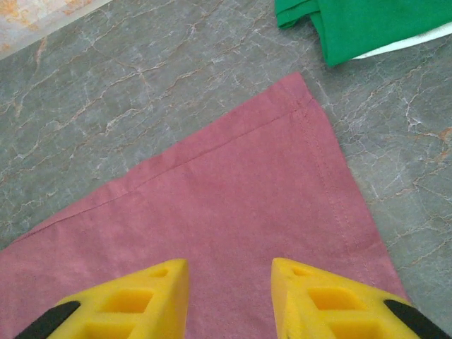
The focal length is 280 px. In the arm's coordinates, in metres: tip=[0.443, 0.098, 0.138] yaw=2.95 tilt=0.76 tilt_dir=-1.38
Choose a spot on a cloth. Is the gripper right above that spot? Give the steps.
Cloth: at (256, 188)
Going straight down, the gripper lands at: (282, 251)
Offset right in the image: about -0.018 m
Offset up in the image: about 0.047 m
Image right, in the arm's axes = (cos(yaw), sin(yaw)) = (cos(2.95), sin(2.95)) = (-0.982, 0.190)
Image up, in the arm's axes = (-sin(yaw), cos(yaw)) = (-0.190, -0.982)
Move = offset right * image right + offset up * image up = -0.018 * (-0.982, 0.190) + 0.047 * (-0.190, -0.982) = (0.009, -0.050) m
Goal = tip + move = (0.443, 0.098) + (0.009, -0.050) = (0.452, 0.048) m
Distance to move = sqrt(0.009^2 + (-0.050)^2) = 0.051 m
Lined up (within 0.02 m)? 0.051 >= 0.02, so no
